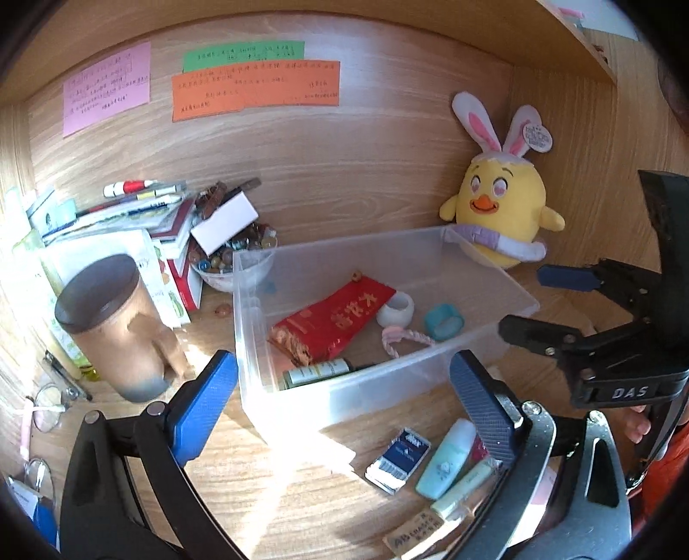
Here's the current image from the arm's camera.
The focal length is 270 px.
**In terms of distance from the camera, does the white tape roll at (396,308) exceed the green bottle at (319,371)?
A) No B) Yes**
B

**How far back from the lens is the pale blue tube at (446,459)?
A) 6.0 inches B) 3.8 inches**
A

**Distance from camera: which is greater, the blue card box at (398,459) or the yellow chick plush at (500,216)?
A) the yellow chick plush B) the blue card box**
A

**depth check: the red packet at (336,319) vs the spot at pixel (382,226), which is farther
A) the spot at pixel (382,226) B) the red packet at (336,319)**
A

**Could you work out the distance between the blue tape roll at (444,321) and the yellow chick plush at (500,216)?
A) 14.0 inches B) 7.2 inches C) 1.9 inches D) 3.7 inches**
B

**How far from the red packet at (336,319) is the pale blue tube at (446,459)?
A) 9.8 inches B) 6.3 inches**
B

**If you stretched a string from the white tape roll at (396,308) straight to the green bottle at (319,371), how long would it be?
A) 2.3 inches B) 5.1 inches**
B

